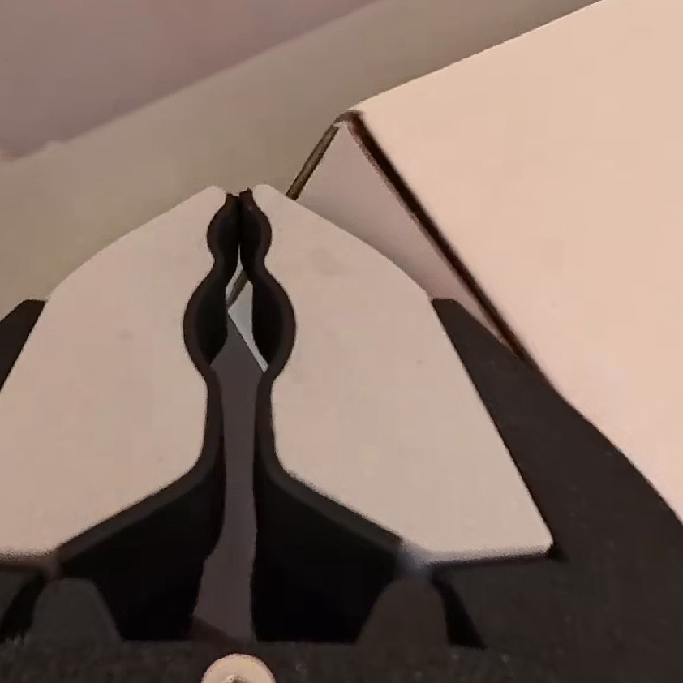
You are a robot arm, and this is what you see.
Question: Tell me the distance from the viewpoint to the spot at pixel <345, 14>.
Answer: About 10 in.

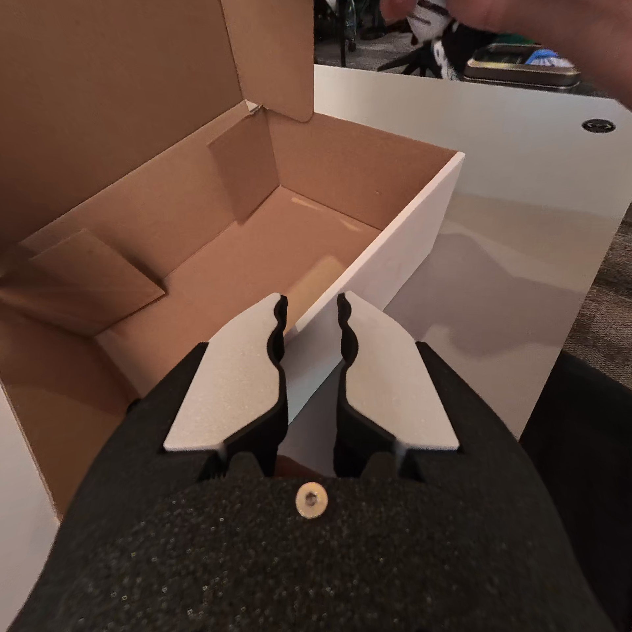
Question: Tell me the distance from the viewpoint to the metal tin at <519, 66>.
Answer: About 41 in.

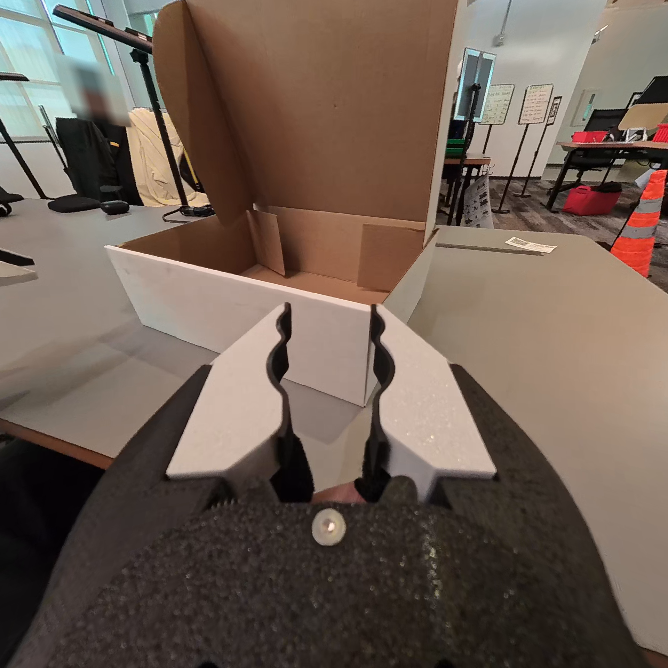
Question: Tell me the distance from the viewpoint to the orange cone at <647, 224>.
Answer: About 52 in.

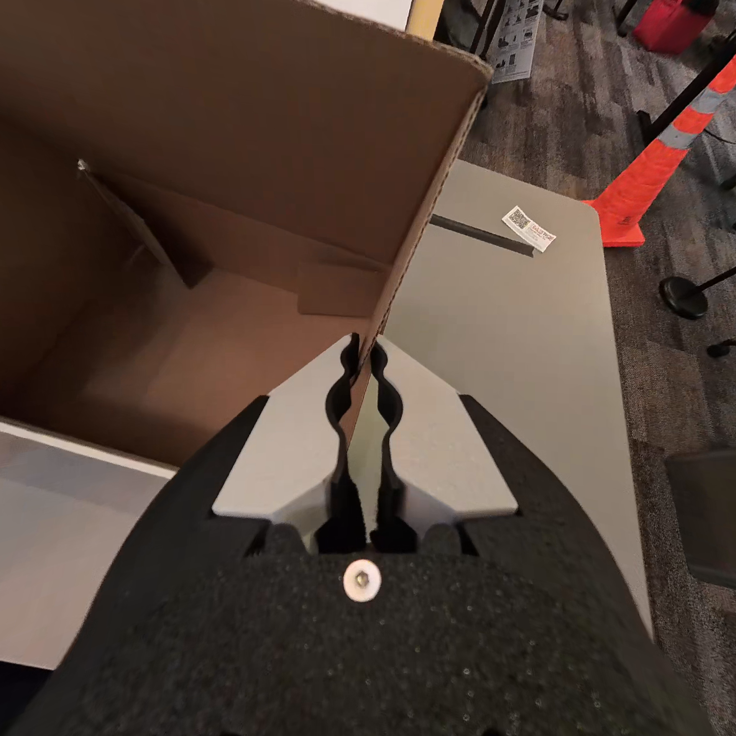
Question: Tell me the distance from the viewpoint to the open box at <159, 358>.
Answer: About 13 in.

